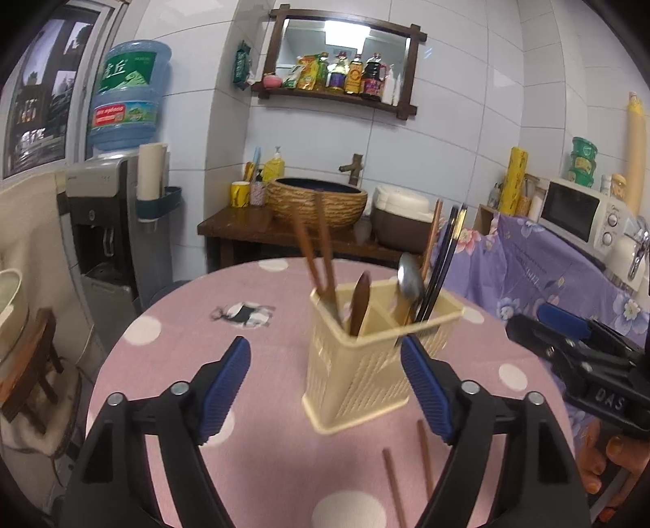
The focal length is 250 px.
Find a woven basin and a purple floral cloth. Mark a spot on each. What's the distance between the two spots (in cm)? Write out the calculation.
Woven basin: at (344, 202), depth ≈ 79.0 cm
Purple floral cloth: at (518, 268), depth ≈ 83.0 cm
Gap in the image plane ≈ 78.7 cm
Depth gap = 83.0 − 79.0 = 4.0 cm
Total distance = √(gap in the image plane² + depth gap²) = √(78.7² + 4.0²) = 78.8 cm
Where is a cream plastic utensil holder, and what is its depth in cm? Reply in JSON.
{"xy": [357, 382], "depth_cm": 19.7}
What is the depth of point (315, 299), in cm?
20.3
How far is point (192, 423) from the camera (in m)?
0.061
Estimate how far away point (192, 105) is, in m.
0.625
